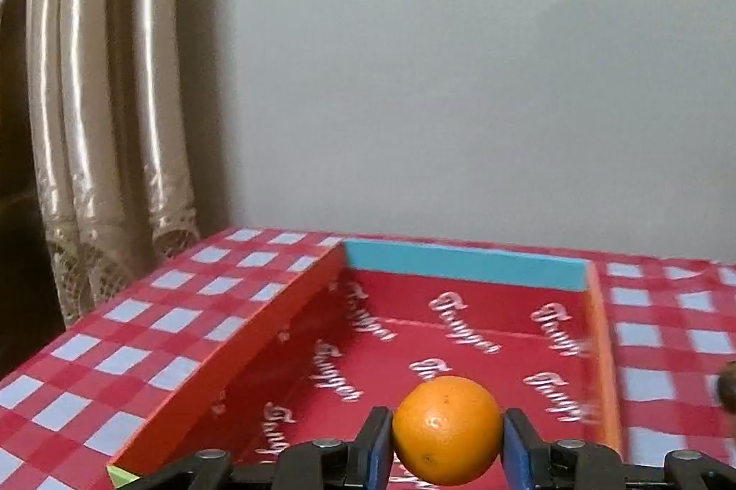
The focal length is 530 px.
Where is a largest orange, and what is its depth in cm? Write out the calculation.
Position in the image: (449, 423)
Opposite edges: (447, 375), (447, 485)
Apparent size = 485 − 375 = 110 px
Physical size ≈ 2.9 cm
Depth = focal length × physical size / apparent size = 530 × 2.9 / 110 = 14.0 cm
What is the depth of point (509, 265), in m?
0.340
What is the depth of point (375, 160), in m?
0.571
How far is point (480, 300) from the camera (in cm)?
35.2
